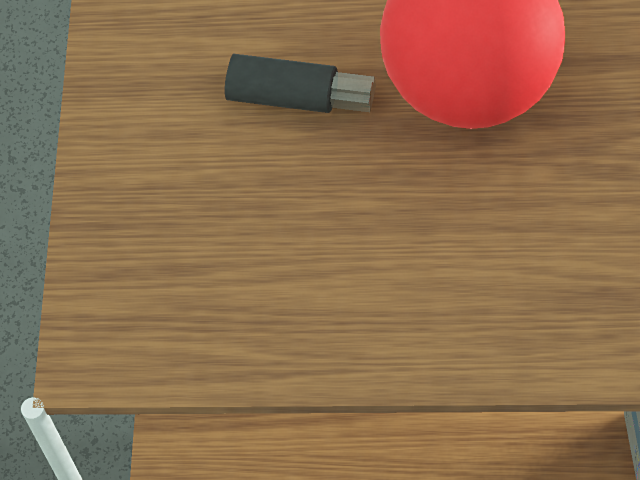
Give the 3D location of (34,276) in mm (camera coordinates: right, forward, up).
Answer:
(-185, 1492, -24)

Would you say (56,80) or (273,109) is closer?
(273,109)

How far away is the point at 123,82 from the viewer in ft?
2.87

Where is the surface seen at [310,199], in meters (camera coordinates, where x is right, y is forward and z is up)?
(-0.003, 0.845, 0.015)

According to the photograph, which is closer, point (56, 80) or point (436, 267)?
point (436, 267)

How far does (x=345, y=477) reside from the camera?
3.273 feet

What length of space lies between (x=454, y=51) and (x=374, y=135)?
2.63 inches

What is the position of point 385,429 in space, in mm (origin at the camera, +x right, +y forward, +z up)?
(29, 1006, -83)

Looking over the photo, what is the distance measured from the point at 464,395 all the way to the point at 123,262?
13.6cm

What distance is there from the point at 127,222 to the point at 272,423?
0.631 feet

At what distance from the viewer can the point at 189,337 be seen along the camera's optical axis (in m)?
0.82

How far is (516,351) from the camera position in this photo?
0.81 meters

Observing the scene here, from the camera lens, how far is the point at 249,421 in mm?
1014

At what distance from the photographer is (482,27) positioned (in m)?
0.80

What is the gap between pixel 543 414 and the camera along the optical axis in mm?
1002

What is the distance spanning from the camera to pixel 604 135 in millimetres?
846

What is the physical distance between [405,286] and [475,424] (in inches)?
7.56

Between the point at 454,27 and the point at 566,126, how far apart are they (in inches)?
2.92

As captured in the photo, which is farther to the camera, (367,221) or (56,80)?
(56,80)

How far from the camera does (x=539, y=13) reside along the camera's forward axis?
80.7 centimetres

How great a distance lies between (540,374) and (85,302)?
6.57 inches
